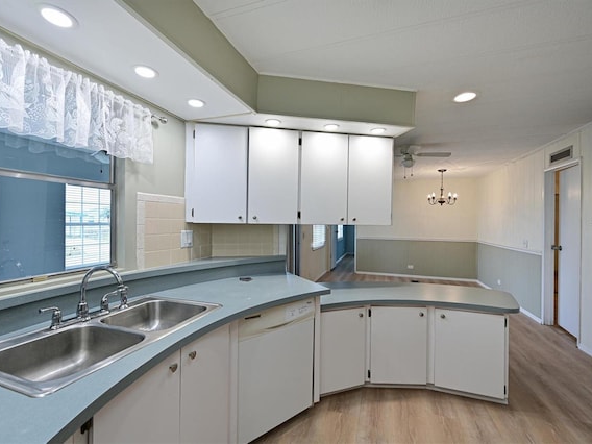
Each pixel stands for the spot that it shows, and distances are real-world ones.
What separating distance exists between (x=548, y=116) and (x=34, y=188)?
4.11 m

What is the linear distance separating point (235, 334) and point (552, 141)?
445cm

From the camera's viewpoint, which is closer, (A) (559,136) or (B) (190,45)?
(B) (190,45)

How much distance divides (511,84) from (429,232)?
5112 mm

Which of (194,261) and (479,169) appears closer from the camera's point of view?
(194,261)

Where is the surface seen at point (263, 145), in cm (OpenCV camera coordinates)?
(-27, -62, 235)

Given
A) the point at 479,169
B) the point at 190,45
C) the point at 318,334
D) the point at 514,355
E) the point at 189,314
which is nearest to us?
the point at 190,45

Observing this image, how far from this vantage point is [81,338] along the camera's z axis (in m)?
1.29

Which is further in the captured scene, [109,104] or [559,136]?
[559,136]

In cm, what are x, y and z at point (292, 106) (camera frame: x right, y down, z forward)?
(-3, -84, 213)

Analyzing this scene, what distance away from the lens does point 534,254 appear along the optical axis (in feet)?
13.6

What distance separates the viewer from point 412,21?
1517 mm

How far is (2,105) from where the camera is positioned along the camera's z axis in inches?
44.6

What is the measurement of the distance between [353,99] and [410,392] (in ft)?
7.77

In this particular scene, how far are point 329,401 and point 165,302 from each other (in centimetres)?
147

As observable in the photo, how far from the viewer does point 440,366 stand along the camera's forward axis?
2298 millimetres

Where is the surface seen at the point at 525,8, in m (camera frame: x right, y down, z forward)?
(1.12, -1.04, 1.44)

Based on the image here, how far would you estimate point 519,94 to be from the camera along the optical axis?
2379 mm

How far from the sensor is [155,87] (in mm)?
1719

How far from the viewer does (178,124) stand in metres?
2.24

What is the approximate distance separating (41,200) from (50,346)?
2.37ft

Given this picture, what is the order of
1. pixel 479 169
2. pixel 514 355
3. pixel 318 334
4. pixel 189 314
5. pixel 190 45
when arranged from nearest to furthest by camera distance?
pixel 190 45
pixel 189 314
pixel 318 334
pixel 514 355
pixel 479 169

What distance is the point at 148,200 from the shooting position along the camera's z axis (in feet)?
6.54
